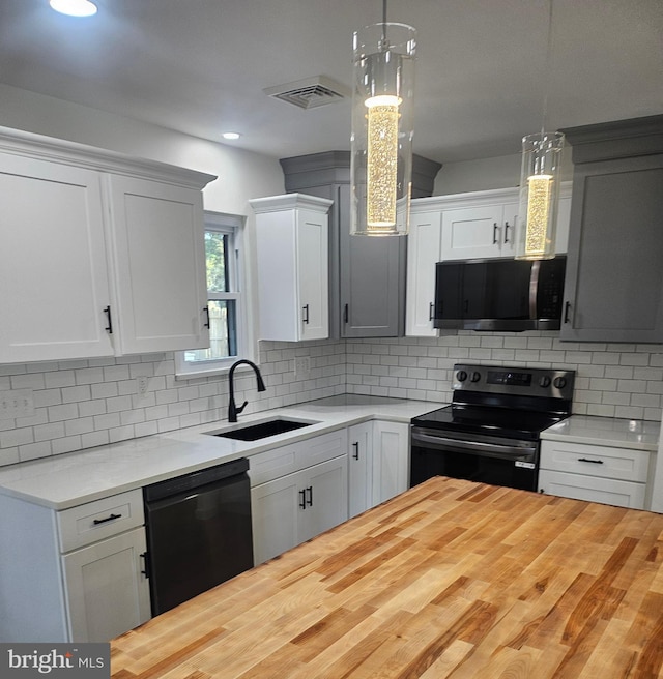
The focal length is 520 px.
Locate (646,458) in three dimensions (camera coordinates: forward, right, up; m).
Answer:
(2.54, 1.55, -0.58)

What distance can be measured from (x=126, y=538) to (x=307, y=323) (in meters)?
1.69

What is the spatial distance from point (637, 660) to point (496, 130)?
2.61m

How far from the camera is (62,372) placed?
2.42 metres

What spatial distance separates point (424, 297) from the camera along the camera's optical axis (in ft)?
11.4

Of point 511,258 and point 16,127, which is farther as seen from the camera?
point 511,258

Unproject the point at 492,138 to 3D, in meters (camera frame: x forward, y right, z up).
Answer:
(3.02, 0.94, 1.18)

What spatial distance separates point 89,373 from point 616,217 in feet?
9.30

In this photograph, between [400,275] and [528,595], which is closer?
[528,595]

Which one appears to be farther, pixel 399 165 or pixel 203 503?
pixel 203 503

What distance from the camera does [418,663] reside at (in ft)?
3.21

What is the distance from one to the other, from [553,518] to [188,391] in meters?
2.07

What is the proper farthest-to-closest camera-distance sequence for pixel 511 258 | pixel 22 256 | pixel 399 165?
1. pixel 511 258
2. pixel 22 256
3. pixel 399 165

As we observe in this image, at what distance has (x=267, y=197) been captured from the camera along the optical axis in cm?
338

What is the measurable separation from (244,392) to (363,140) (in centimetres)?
246

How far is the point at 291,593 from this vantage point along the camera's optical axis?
1225mm

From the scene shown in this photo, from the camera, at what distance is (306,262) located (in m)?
3.29

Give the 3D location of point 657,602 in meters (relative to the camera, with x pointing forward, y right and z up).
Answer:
(1.17, 0.74, -0.60)

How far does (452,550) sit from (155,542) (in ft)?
4.23

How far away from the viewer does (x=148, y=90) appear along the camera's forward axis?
2.24m

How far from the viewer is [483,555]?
4.64 ft

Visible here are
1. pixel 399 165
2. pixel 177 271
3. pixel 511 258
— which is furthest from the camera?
pixel 511 258

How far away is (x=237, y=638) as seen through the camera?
1055 millimetres
